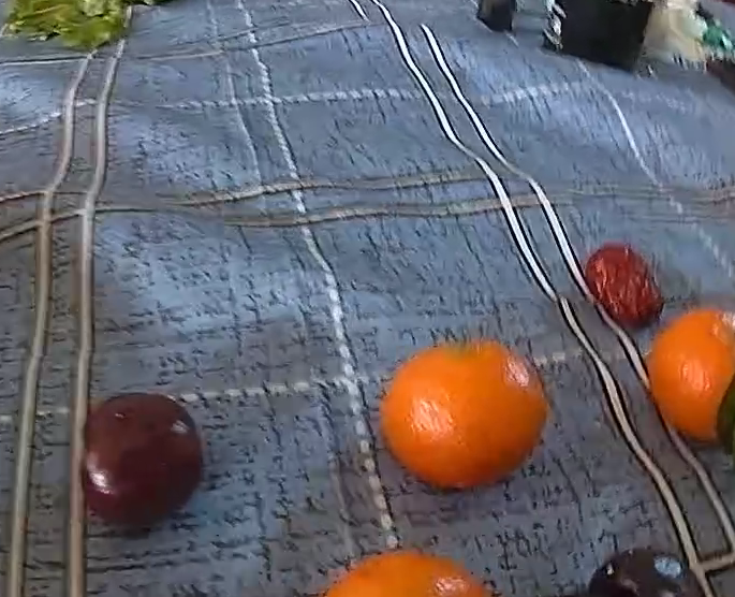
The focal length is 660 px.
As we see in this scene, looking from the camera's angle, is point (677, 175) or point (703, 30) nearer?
point (677, 175)

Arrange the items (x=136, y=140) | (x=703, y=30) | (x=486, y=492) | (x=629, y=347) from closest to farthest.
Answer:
1. (x=486, y=492)
2. (x=629, y=347)
3. (x=136, y=140)
4. (x=703, y=30)

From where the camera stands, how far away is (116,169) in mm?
223

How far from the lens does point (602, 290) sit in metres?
0.193

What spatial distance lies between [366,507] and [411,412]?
0.024m

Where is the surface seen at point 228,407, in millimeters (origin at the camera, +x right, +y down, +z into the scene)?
(-34, 26, 156)

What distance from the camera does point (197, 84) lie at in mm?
275

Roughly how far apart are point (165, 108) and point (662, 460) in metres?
0.222

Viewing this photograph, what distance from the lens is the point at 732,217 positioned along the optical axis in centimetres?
25.3

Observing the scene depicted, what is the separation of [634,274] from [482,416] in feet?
0.296

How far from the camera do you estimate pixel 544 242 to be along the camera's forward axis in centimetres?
21.7

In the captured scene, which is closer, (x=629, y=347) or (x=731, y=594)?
(x=731, y=594)

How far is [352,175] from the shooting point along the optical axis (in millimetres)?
231

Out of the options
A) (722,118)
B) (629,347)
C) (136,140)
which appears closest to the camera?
(629,347)

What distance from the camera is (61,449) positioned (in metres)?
0.142

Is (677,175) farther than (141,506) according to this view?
Yes

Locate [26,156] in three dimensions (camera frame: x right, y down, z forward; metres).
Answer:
(-0.130, -0.060, 0.227)

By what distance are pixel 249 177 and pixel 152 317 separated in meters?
0.071

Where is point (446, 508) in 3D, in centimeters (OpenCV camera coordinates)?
(1.8, 4.6, 14.0)

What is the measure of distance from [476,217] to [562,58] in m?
0.144

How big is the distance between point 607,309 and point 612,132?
12.5cm

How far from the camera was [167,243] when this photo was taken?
0.191 meters

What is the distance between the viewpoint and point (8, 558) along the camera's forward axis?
0.120 m
